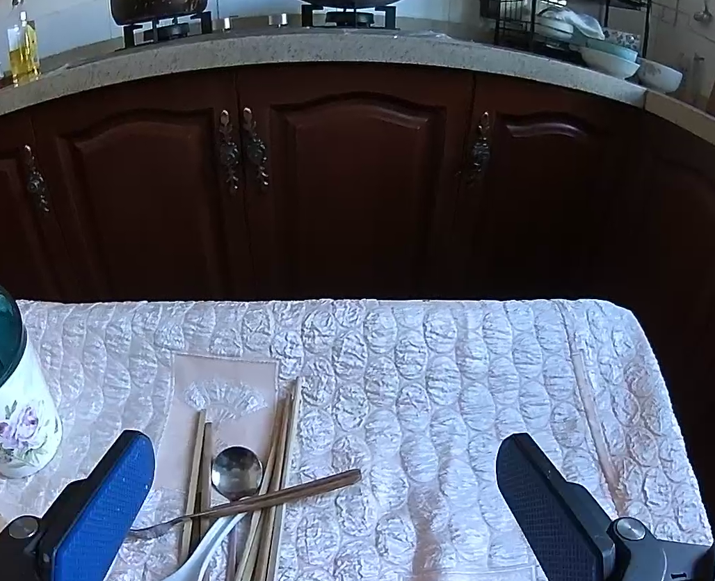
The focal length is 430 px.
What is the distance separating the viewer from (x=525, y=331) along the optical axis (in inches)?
15.76

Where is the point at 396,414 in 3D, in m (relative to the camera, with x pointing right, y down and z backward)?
(0.035, 0.107, -0.363)

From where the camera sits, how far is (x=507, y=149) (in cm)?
75.0

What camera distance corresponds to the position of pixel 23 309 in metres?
0.37

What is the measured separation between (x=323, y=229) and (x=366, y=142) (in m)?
0.18

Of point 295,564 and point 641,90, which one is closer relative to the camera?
point 295,564

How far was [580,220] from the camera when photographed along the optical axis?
2.796ft

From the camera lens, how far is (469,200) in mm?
804

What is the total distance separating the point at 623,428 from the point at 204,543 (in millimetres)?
372

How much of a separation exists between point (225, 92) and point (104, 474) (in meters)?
0.68

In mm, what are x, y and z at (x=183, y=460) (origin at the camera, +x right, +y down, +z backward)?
(-142, 140, -313)

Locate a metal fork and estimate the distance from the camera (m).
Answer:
[158, 529], 0.257 m

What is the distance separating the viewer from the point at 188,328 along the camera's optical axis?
380 millimetres

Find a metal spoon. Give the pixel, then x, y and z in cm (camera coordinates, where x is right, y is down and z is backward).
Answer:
[236,472], at (-9.2, 14.0, -30.1)

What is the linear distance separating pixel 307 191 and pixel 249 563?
24.84 inches

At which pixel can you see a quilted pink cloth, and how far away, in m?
(453,381), 0.377 m

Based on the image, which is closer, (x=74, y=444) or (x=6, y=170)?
(x=74, y=444)

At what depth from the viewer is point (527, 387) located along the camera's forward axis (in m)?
0.37

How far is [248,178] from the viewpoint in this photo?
72.9 centimetres

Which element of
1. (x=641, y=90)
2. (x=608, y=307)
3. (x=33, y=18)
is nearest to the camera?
(x=608, y=307)

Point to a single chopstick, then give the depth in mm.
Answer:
[287,450], 326 mm
